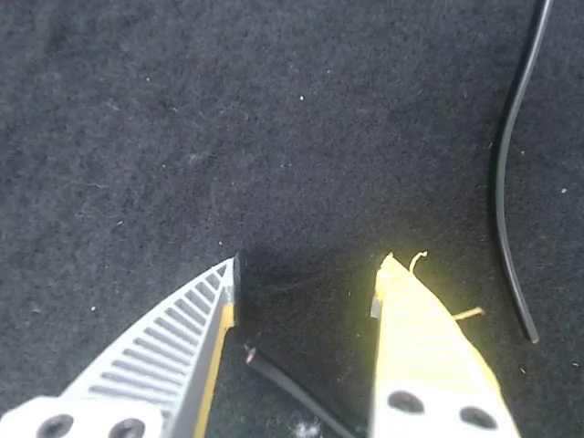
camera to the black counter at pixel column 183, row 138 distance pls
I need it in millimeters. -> 123 mm
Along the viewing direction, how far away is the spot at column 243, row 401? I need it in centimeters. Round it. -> 13 cm
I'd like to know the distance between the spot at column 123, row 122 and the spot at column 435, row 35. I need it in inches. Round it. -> 4 in
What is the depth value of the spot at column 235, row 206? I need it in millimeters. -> 126 mm
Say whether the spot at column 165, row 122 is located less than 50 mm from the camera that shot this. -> no
